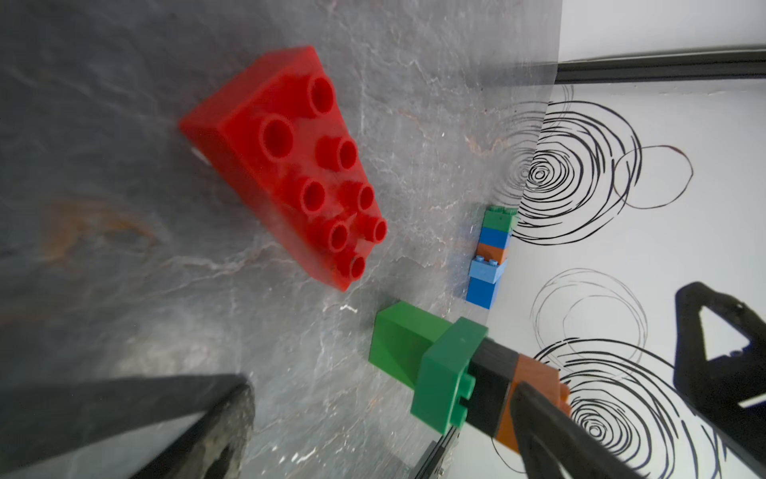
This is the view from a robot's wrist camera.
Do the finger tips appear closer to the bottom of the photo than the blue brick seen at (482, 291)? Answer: Yes.
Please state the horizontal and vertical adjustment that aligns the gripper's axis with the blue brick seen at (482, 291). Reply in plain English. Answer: The alignment correction needed for the blue brick seen at (482, 291) in the tool frame is 0.133 meters to the right and 0.123 meters down.
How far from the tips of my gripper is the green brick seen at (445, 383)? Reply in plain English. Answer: Around 0.042 meters, I'd say.
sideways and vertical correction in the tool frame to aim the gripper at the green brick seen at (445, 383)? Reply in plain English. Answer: Go 0.030 meters to the right and 0.021 meters down.
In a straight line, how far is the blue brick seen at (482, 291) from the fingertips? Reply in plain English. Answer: 0.286 meters.
